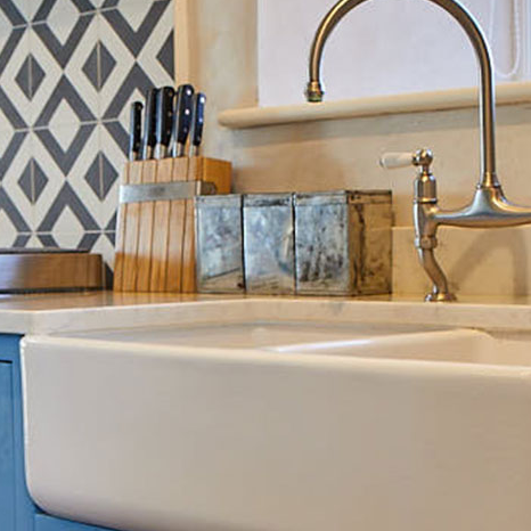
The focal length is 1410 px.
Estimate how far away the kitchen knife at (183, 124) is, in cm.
250.4
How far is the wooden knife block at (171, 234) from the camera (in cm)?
247.3
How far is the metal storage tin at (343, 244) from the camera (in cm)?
222.7
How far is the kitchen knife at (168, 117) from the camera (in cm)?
253.1
